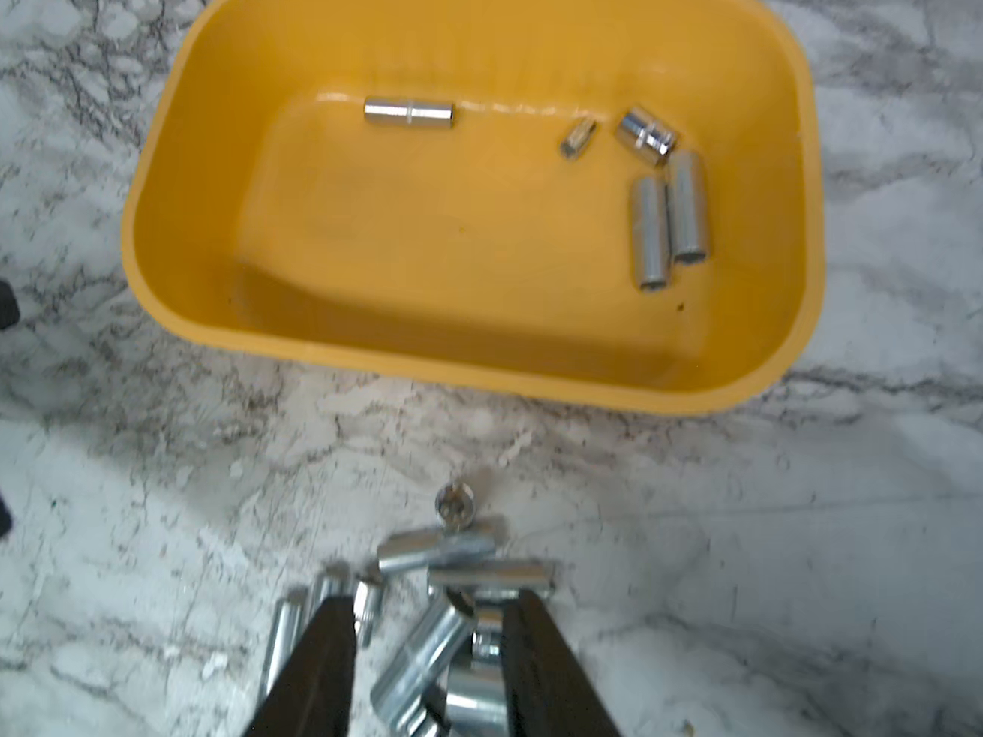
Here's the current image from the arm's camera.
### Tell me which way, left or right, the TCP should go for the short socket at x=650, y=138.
It's right for the short socket at x=650, y=138.

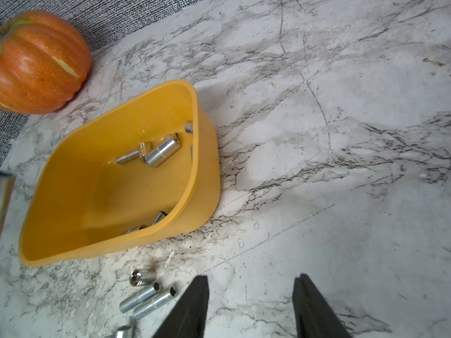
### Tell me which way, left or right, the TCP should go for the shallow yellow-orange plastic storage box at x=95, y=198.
It's left for the shallow yellow-orange plastic storage box.

